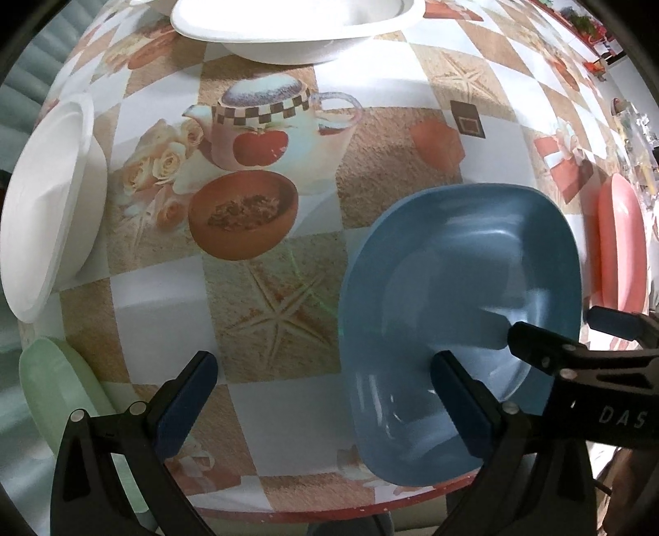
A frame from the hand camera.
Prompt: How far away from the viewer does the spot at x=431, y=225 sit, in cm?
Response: 8.7 centimeters.

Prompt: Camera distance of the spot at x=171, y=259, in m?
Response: 0.084 meters.

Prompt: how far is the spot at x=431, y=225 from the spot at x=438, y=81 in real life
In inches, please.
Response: 3.0 inches.

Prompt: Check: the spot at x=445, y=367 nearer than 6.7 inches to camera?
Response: Yep.

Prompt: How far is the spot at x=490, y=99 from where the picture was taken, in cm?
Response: 8.3 centimeters.

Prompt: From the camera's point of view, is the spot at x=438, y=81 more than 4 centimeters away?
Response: Yep.

